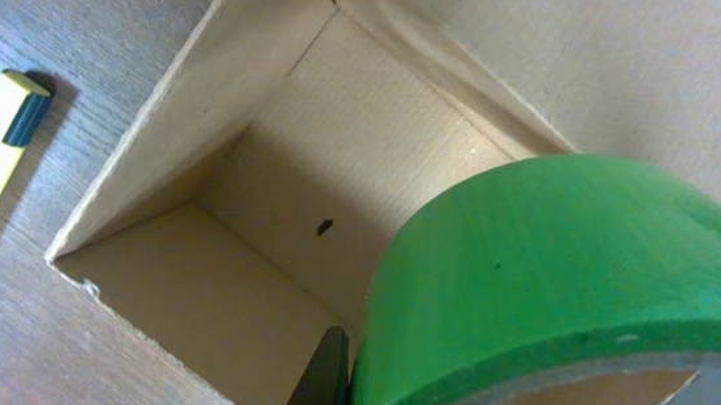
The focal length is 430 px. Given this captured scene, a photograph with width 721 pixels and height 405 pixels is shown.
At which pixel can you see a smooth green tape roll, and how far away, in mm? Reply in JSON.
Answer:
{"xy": [572, 283], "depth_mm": 56}

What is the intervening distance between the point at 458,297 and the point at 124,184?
5.18 inches

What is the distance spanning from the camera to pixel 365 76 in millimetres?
219

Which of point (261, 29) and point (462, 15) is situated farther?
point (462, 15)

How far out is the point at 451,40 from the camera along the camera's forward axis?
0.127 m

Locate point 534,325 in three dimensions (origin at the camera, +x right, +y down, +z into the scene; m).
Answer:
(0.022, 0.015, 0.053)

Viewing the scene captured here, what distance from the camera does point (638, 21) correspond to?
0.204 meters

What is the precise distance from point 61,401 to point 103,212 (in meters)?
0.204

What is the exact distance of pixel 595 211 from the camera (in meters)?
0.068

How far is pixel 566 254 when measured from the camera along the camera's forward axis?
0.200ft

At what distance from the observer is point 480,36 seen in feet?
0.692

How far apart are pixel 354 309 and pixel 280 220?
0.218ft

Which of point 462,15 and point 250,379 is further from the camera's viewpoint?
point 462,15

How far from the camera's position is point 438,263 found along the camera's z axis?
7.4 cm

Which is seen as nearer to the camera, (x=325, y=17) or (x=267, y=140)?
(x=325, y=17)

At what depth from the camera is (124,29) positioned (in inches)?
8.80

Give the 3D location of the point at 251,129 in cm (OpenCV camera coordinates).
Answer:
(-5.8, -3.9, 22.9)

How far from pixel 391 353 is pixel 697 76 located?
234 millimetres
